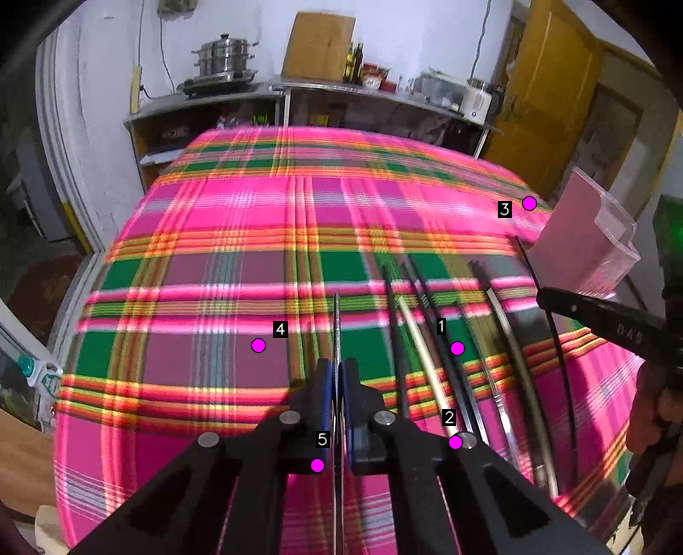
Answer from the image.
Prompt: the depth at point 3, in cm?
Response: 40.9

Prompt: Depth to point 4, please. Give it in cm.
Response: 15.8

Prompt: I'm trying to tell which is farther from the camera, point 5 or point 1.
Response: point 1

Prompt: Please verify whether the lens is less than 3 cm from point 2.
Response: nope

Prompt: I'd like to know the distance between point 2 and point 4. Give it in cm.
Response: 12.8

